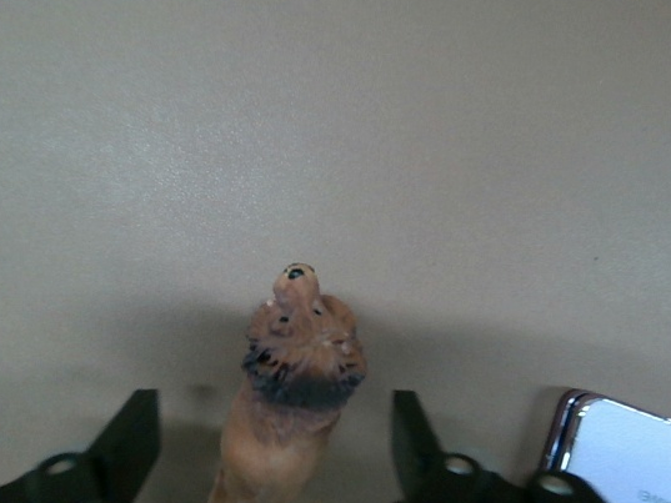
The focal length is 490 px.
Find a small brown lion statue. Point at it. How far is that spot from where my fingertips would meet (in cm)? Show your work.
Where the fingertips would meet: pixel (275, 409), depth ≈ 16.4 cm
Small brown lion statue: pixel (293, 403), depth ≈ 12.7 cm
Forward = object depth - fingertip depth = 12.7 - 16.4 = -3.7 cm
Right of the fingertips ≈ 0.7 cm
Down from the fingertips ≈ -1.5 cm
Straight-line distance = √(forward² + right² + down²) = √((-3.7)² + 0.7² + (-1.5)²) = 4.1 cm
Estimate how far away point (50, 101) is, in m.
0.19
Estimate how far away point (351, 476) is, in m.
0.18
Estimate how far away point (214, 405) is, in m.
0.18
